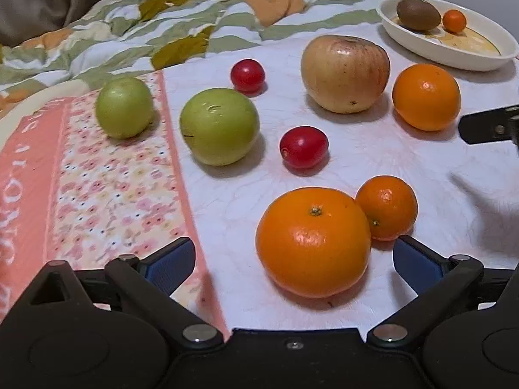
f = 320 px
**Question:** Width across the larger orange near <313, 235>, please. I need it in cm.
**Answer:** about 5.5 cm

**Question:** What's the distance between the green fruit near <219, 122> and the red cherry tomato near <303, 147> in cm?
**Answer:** about 5.6 cm

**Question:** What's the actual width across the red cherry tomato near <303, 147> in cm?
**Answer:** about 3.3 cm

